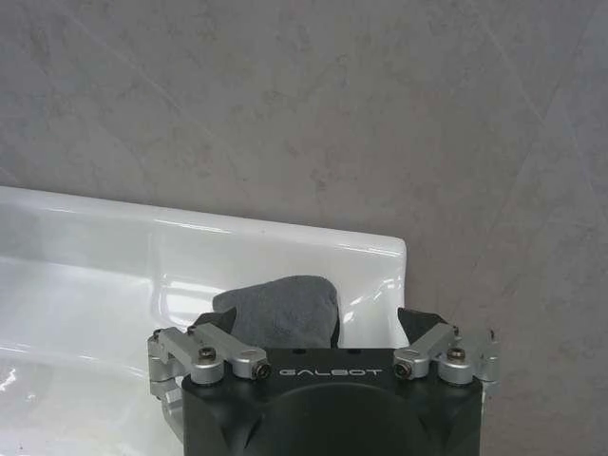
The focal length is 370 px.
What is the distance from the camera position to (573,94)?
257 millimetres

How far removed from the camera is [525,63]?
9.79 inches

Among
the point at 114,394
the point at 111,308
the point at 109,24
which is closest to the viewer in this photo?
the point at 109,24

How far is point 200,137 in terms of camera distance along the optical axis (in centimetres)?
30.3

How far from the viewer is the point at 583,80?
0.825ft

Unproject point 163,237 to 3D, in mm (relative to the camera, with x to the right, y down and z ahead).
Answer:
(-120, 6, 329)

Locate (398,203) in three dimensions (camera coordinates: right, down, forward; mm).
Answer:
(88, -24, 323)

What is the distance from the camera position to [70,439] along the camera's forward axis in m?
0.314

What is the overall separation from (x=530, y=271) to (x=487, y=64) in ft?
0.675

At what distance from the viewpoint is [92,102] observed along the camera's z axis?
29.4cm

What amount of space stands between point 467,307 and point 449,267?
2.41 inches

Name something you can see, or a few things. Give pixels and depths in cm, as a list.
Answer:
- towel (282, 310): 27.3 cm
- washbasin (113, 266): 35.2 cm

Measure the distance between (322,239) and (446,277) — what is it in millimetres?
139

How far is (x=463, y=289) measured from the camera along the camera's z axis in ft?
1.223

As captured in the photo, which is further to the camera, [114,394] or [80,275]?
[80,275]

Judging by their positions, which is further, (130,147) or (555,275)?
(555,275)

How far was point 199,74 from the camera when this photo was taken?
0.274m

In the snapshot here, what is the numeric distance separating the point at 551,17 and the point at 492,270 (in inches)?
8.47
